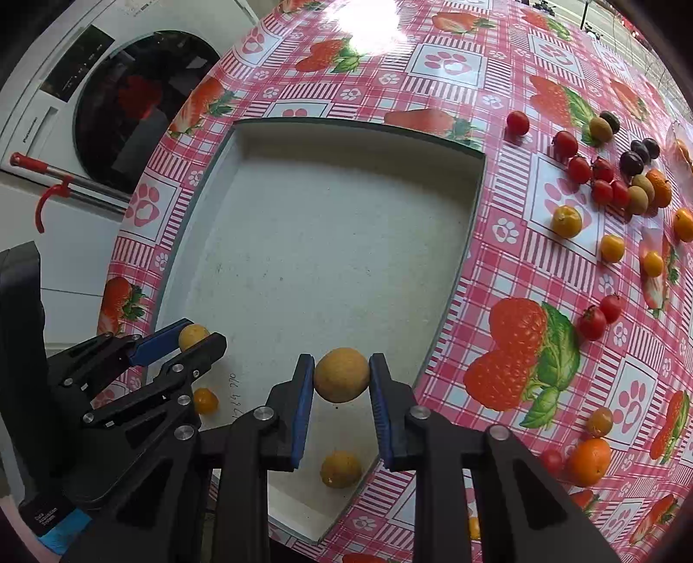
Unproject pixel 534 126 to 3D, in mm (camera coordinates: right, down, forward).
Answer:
(164, -143, 146)

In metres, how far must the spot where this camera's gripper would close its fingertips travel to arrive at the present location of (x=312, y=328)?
0.057

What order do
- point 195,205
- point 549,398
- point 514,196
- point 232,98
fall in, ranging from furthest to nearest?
1. point 232,98
2. point 195,205
3. point 514,196
4. point 549,398

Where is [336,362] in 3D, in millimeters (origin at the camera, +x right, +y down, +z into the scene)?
(-2, 28, 110)

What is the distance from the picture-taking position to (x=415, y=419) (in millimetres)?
74

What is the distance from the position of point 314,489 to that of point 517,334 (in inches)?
7.40

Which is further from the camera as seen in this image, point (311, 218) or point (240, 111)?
point (240, 111)

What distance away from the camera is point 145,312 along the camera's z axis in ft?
0.763

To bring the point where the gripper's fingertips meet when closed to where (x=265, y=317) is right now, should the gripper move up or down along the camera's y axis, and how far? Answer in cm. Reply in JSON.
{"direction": "up", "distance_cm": 2.1}

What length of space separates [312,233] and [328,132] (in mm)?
79

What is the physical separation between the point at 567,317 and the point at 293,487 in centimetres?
24.3

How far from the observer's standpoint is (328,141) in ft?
0.598

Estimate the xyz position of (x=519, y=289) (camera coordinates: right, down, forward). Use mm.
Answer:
(117, -4, 146)

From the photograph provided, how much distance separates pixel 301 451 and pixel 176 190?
272 millimetres

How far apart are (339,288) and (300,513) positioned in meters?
0.185

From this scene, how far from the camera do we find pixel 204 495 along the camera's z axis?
0.178 ft

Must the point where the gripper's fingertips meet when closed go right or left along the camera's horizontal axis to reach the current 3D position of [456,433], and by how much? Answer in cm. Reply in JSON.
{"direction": "right", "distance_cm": 3.3}

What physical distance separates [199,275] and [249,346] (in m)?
0.085

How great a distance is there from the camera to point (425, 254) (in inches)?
6.45

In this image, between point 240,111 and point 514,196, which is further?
point 240,111

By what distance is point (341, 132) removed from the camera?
0.551 ft

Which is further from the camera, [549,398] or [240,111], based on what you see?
[240,111]

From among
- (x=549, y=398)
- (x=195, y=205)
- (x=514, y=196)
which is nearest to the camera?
(x=549, y=398)

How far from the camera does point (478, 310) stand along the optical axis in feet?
0.504

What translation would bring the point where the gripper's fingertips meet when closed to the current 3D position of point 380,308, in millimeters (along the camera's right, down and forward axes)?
(25, -28, 40)

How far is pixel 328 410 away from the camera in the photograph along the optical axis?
172mm

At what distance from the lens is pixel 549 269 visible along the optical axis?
0.140 meters
